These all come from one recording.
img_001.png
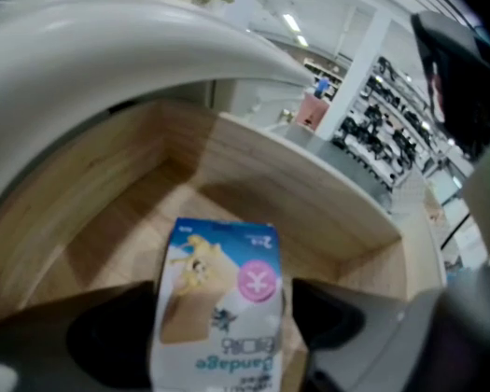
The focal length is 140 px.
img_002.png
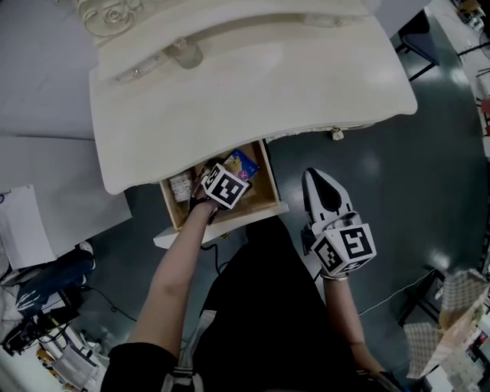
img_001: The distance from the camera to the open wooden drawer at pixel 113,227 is 4 in.
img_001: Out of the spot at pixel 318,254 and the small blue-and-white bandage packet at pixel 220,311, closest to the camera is the small blue-and-white bandage packet at pixel 220,311.
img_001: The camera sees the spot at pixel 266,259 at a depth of 4 in.
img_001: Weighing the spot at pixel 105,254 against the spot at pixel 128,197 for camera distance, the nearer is the spot at pixel 105,254.
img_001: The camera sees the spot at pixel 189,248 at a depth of 4 in.
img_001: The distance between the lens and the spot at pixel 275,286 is 3 in.
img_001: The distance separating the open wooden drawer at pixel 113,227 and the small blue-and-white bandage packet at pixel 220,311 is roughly 5 in.
